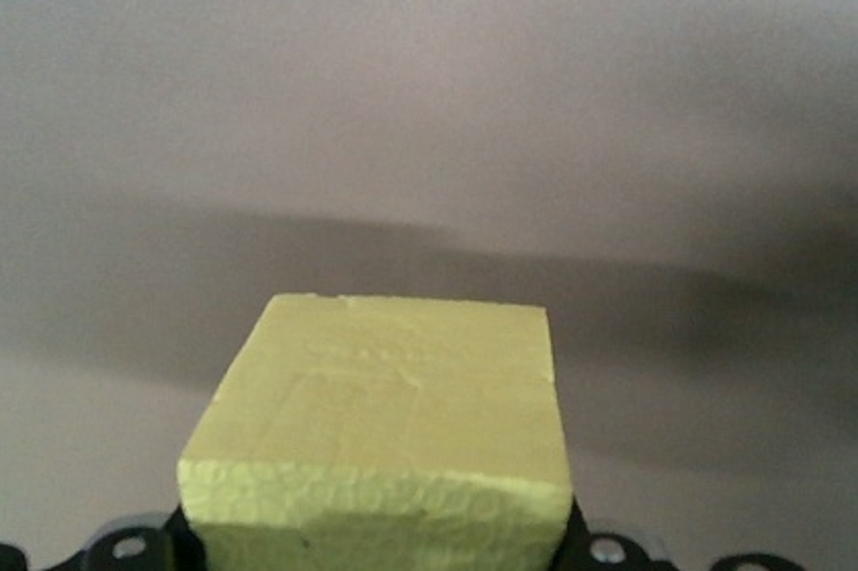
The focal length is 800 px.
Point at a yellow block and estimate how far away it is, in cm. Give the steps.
Position in the image: (377, 479)
Endpoints: (181, 490), (570, 490)
Size in pixels = 570 - 181 = 389 px
Actual size ≈ 5.7 cm
Distance = focal length × actual size / size in pixels = 800 × 5.7 / 389 = 11.7 cm
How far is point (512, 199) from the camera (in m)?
0.217
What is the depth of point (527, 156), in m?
0.212
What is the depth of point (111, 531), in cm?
11.8
